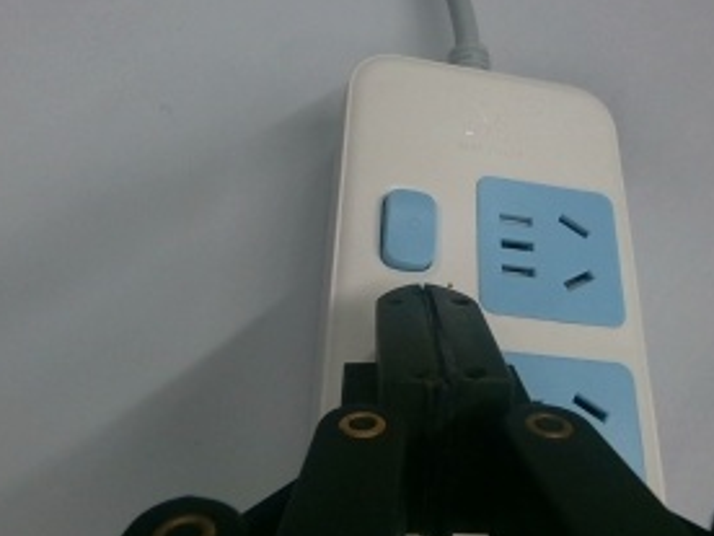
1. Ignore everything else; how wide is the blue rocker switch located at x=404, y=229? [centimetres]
1.2cm
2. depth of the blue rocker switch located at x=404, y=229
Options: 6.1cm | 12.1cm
12.1cm
